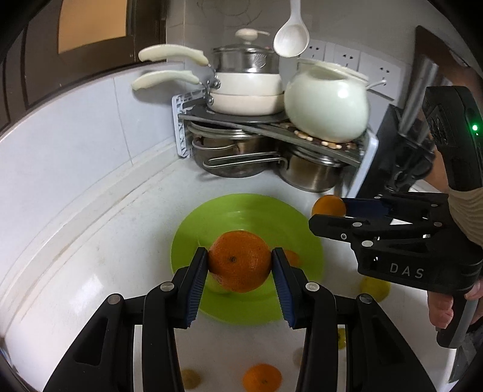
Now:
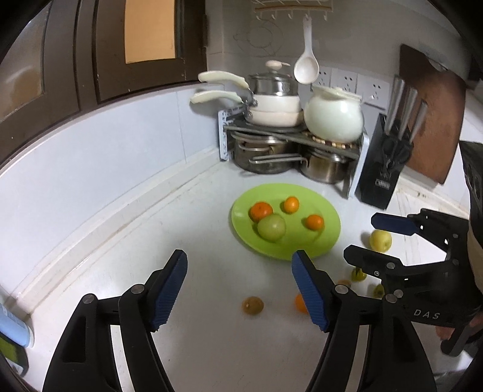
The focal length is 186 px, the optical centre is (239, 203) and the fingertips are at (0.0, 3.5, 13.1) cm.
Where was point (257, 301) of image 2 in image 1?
[192, 375]
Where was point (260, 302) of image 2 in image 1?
[196, 377]
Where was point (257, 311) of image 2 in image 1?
[193, 386]
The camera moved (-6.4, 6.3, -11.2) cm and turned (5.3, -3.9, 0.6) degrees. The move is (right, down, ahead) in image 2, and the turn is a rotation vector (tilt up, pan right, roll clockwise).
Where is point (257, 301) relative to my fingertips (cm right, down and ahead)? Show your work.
Match in image 1: (192, 375)
Lens distortion: too large to triangulate
Depth by eye ≈ 22.0 cm
Right of the camera ≈ 2.3 cm
Down from the camera ≈ 12.9 cm
Offset = (right, down, depth) - fingertips = (2.3, 12.9, 22.0) - (0.0, 3.5, 13.1) = (2.3, 9.4, 8.9) cm
Between the fingers? no
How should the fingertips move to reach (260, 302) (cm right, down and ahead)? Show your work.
Match in image 1: (196, 377)
Lens distortion: too large to triangulate
Depth by eye ≈ 21.9 cm
Right of the camera ≈ 2.8 cm
Down from the camera ≈ 13.1 cm
Offset = (right, down, depth) - fingertips = (2.8, 13.1, 21.9) - (0.0, 3.5, 13.1) = (2.8, 9.6, 8.8) cm
Between the fingers? no
